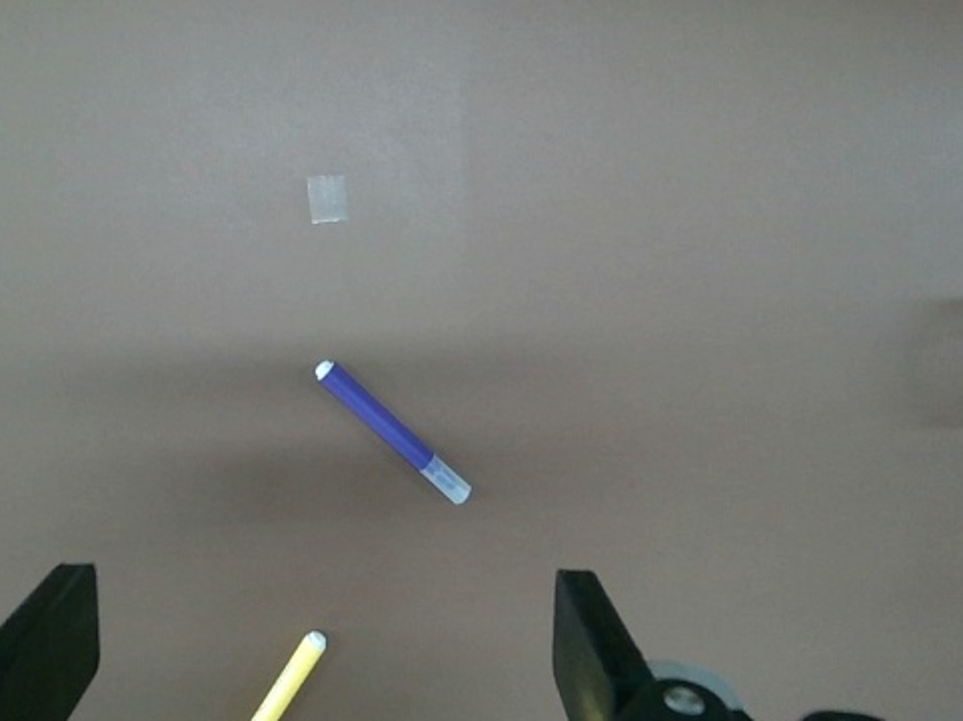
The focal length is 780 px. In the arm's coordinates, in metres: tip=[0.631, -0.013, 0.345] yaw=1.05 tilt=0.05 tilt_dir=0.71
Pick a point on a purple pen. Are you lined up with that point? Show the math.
Purple pen: pixel (328, 374)
Spot straight below the gripper: (340, 334)
Offset right in the picture ≈ -0.008 m
Offset up in the picture ≈ -0.026 m
Picture right, in the arm's axes = (cos(yaw), sin(yaw)) = (cos(1.05), sin(1.05)) = (0.498, 0.867)
Picture up, in the arm's axes = (-sin(yaw), cos(yaw)) = (-0.867, 0.498)
Move = offset right × picture right + offset up × picture up = -0.008 × (0.498, 0.867) + (-0.026) × (-0.867, 0.498) = (0.019, -0.020) m
Target = tip + move = (0.631, -0.013) + (0.019, -0.020) = (0.650, -0.033) m
Length of the move = √(0.019² + (-0.020)²) = 0.028 m
Lined up (within 0.02 m)? 0.028 ≥ 0.02, so no
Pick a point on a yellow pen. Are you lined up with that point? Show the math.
Yellow pen: pixel (312, 646)
Spot straight below the gripper: (340, 334)
Offset right in the picture ≈ -0.025 m
Offset up in the picture ≈ -0.212 m
Picture right, in the arm's axes = (cos(yaw), sin(yaw)) = (cos(1.05), sin(1.05)) = (0.498, 0.867)
Picture up, in the arm's axes = (-sin(yaw), cos(yaw)) = (-0.867, 0.498)
Move = offset right × picture right + offset up × picture up = -0.025 × (0.498, 0.867) + (-0.212) × (-0.867, 0.498) = (0.171, -0.127) m
Target = tip + move = (0.631, -0.013) + (0.171, -0.127) = (0.802, -0.140) m
Length of the move = √(0.171² + (-0.127)²) = 0.213 m
Lined up (within 0.02 m)? 0.213 ≥ 0.02, so no
